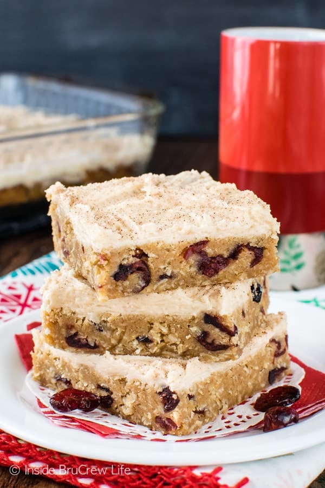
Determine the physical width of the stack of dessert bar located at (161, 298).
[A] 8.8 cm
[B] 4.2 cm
[A]
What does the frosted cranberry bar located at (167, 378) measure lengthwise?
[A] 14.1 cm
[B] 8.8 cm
[B]
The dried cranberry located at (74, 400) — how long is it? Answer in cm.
1.7 cm
